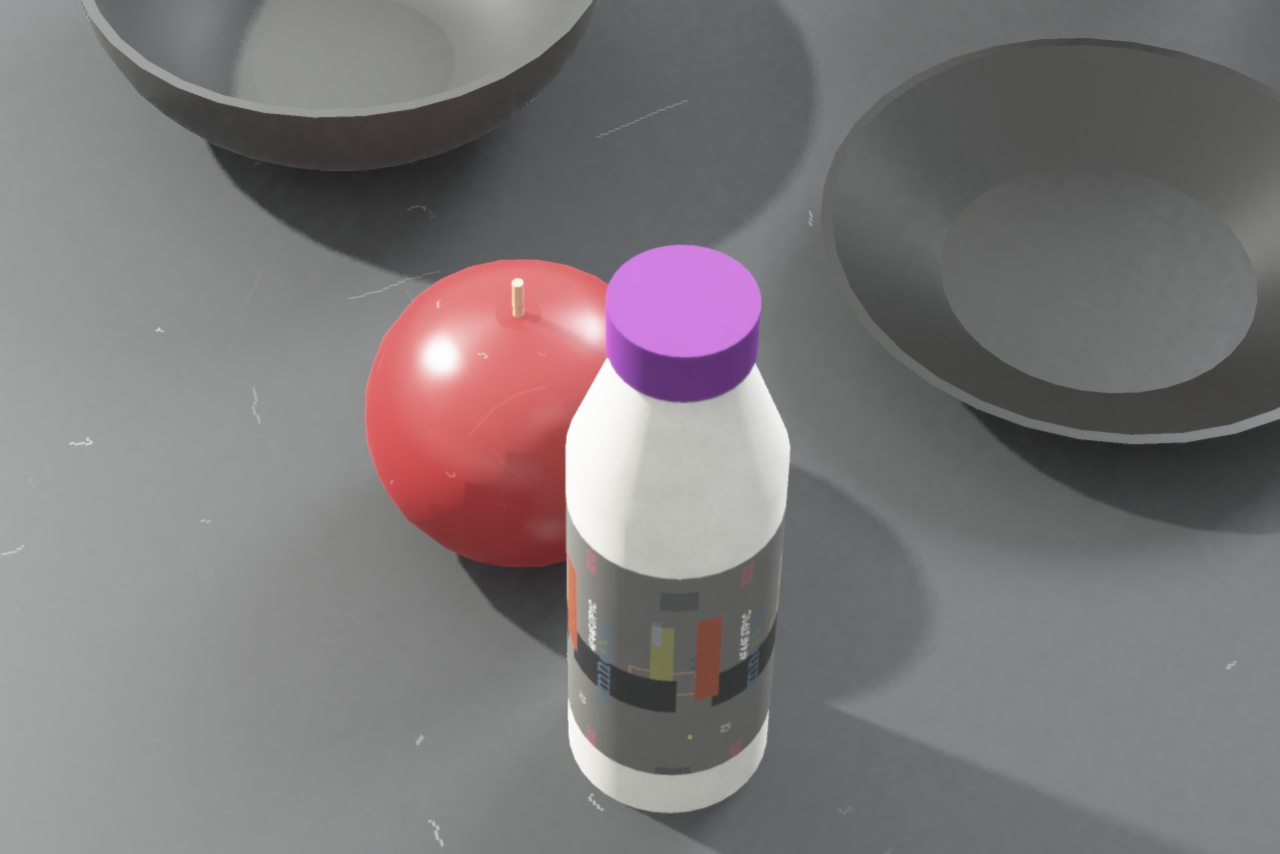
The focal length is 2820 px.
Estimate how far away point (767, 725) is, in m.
0.64
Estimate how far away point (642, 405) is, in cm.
55.0
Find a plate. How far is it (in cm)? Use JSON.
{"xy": [1071, 237], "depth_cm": 75.4}
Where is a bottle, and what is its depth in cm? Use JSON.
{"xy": [674, 537], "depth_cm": 56.2}
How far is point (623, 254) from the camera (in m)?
0.75
